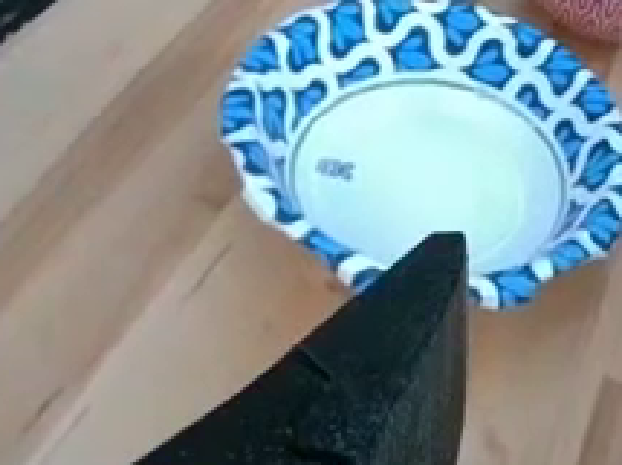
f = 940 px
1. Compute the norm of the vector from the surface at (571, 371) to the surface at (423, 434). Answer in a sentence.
It's about 12.9 inches.
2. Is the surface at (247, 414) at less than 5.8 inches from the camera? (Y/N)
Y
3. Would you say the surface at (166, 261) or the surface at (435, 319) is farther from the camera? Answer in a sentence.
My answer is the surface at (166, 261).
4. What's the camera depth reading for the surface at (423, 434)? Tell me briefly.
Roughly 3.0 inches.
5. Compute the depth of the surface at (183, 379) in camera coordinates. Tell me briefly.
About 14.7 inches.
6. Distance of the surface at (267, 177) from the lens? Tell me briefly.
Somewhere near 15.0 inches.
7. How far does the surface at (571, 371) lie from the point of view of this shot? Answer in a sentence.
I'd say 15.1 inches.
